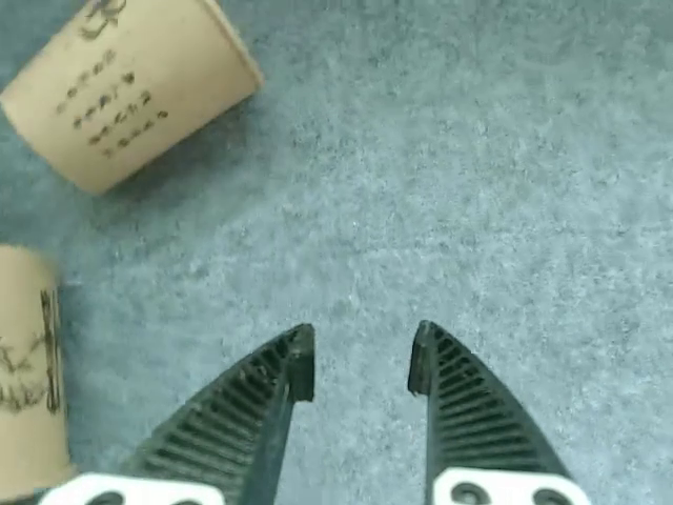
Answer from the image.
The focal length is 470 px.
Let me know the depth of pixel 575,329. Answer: 25 cm
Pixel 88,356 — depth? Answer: 23 cm
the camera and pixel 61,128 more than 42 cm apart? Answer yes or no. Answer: no
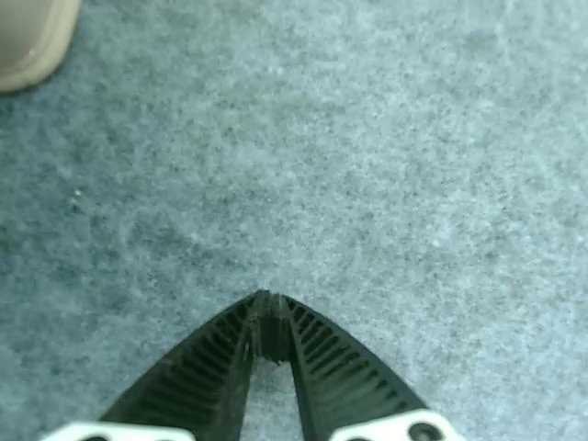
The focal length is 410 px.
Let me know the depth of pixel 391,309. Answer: 13 cm
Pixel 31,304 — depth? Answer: 12 cm
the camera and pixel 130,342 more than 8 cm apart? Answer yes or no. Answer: yes
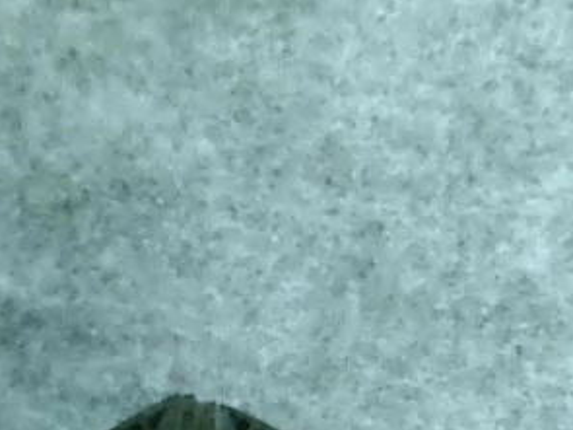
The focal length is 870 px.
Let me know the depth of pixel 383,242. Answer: 13 cm
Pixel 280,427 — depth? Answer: 13 cm
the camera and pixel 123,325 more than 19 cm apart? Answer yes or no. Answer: no
